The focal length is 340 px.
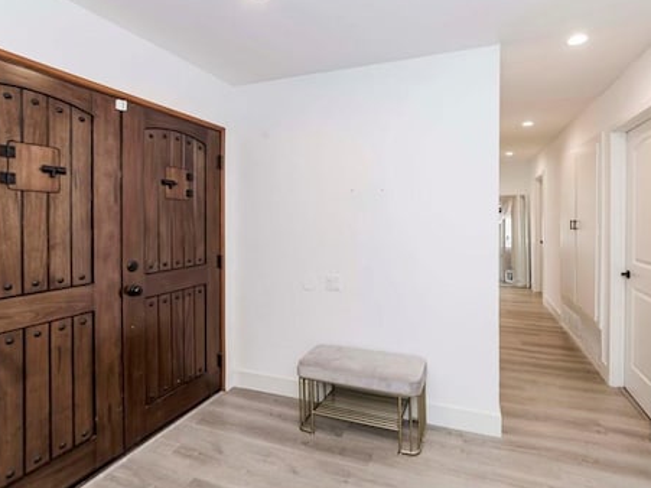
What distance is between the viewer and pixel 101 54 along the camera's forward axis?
6.68 feet

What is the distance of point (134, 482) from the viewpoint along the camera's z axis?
2.08m

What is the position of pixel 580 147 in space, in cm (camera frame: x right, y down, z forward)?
(276, -103, 327)

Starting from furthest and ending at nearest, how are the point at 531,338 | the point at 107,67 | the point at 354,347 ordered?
the point at 531,338 → the point at 354,347 → the point at 107,67

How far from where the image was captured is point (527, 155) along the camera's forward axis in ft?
19.3

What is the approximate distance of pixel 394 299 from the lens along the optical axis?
2477 mm

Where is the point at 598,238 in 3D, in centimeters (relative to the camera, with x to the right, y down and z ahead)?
(251, -5, 283)

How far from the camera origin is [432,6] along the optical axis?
1.67 meters

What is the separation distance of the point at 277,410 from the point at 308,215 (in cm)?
150

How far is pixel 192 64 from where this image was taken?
2.58 metres

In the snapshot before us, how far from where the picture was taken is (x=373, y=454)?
7.11ft

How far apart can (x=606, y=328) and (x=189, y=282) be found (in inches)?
138

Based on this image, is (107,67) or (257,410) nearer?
(107,67)

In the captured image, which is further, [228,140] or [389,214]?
[228,140]

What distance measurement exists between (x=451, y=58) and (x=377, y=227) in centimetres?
128

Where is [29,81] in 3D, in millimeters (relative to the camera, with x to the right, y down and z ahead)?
(-1408, -796, 1756)

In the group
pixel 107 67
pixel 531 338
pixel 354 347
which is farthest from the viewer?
pixel 531 338

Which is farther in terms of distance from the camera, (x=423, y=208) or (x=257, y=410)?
(x=257, y=410)

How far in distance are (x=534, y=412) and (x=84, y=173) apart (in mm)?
3319

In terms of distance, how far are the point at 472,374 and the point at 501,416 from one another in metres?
0.40

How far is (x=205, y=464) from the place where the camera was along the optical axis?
2.19m

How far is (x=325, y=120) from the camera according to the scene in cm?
262

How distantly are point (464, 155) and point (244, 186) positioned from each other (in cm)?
181
